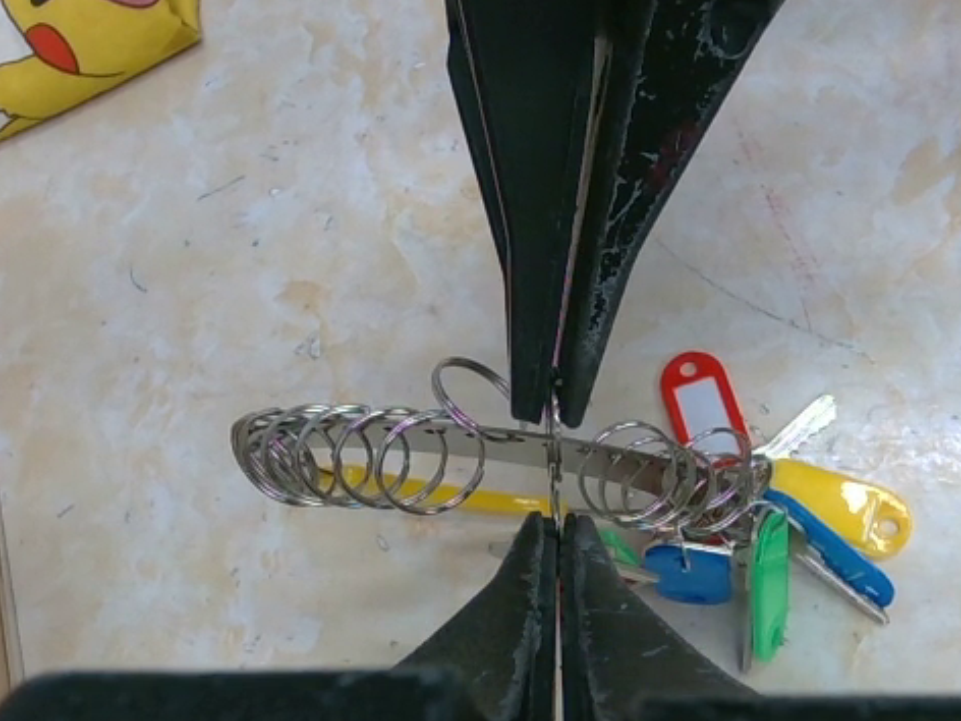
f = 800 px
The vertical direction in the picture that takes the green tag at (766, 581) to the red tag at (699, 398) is up.
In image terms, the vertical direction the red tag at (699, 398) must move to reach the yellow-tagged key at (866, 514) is down.
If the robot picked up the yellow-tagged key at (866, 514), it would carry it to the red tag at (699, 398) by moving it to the left in the frame.
